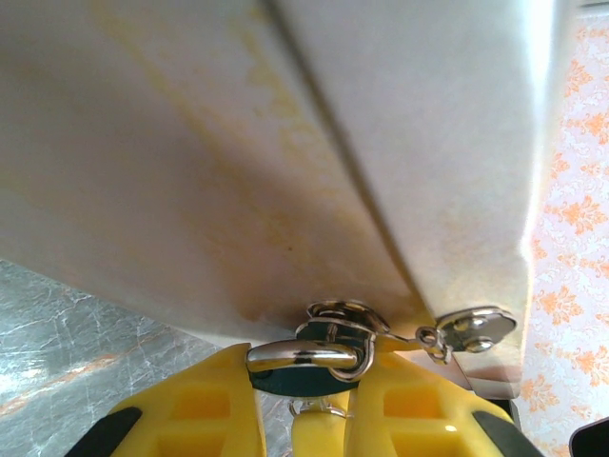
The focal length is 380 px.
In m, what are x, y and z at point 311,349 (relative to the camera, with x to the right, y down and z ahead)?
(0.002, 0.022, 0.069)

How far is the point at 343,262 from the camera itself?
0.219 ft

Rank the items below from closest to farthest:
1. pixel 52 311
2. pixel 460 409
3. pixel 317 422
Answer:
pixel 460 409, pixel 317 422, pixel 52 311

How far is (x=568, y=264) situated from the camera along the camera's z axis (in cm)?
57.1

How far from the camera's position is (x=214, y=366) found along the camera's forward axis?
8.0cm

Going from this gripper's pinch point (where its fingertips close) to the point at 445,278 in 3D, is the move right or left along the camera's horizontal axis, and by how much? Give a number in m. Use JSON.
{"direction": "right", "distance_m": 0.024}

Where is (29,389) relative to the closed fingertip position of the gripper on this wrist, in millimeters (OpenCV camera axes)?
(-103, 26, 47)

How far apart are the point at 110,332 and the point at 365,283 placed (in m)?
0.136

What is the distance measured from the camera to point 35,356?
0.458 ft

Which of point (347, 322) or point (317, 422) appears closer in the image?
point (347, 322)

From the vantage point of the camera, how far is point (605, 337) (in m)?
0.536

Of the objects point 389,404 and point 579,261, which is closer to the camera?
point 389,404

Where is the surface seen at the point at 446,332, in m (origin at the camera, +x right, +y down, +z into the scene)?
(0.031, 0.022, 0.079)

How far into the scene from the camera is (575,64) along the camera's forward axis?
23.52 inches

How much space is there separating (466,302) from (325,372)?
0.030m

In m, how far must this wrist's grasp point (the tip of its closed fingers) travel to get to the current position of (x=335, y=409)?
0.024

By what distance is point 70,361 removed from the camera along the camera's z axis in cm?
15.0

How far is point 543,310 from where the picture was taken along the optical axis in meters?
0.581

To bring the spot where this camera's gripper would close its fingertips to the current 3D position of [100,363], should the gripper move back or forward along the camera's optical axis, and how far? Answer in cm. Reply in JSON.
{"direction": "forward", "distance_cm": 6.7}

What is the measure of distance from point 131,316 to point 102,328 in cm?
1.3

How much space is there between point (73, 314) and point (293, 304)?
11.2cm

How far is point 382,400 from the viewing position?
6.8 centimetres

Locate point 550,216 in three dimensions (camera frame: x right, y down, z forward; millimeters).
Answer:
(400, -20, 591)

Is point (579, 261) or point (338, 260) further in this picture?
point (579, 261)

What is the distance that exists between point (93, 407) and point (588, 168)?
0.696 meters

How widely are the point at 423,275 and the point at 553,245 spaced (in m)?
0.643

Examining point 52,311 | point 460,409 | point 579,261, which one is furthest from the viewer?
point 579,261
